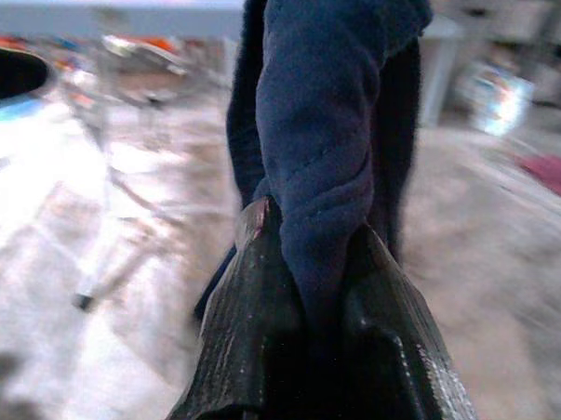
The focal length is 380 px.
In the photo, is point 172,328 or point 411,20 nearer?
point 411,20

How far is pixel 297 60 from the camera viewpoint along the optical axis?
0.07 m

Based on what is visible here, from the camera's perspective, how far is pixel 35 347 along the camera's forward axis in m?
0.88

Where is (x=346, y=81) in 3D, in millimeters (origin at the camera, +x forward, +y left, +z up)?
(67, -12, 23)

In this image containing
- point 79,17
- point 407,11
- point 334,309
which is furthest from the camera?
point 79,17

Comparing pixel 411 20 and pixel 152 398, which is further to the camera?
pixel 152 398

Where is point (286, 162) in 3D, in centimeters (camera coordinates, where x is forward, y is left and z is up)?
(6.7, -0.1, 0.8)

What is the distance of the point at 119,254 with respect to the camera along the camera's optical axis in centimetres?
109.5

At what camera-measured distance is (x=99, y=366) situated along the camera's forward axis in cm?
85.3

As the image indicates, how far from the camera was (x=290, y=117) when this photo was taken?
6.7 centimetres

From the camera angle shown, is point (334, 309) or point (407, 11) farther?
point (407, 11)

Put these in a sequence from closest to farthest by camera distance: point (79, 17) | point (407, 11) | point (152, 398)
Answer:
point (407, 11)
point (79, 17)
point (152, 398)

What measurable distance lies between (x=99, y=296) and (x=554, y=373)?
1.11 m

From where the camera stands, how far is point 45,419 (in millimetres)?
776

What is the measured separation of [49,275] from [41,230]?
0.20 metres

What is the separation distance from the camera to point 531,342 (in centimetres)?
92.9

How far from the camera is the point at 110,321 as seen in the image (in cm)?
93.5

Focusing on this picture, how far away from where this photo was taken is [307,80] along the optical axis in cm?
6.6

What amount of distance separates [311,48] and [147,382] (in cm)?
91.7

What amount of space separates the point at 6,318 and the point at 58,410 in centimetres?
29.6

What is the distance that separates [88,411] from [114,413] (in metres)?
0.06

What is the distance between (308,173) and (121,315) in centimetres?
101.1

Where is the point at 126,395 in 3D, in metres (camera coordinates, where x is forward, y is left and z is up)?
(0.812, 0.331, -0.400)
